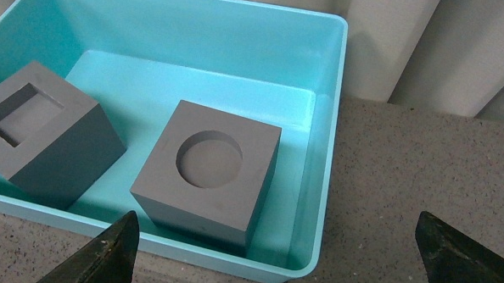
What's the remaining forward stroke to the box near column 47, row 136?
Options: 15.8 cm | 7.9 cm | 31.6 cm
Answer:
15.8 cm
What's the lateral misalignment of the box near column 47, row 136 relative to the jaws?
Options: right: 16.4 cm | left: 16.4 cm
Answer:
left: 16.4 cm
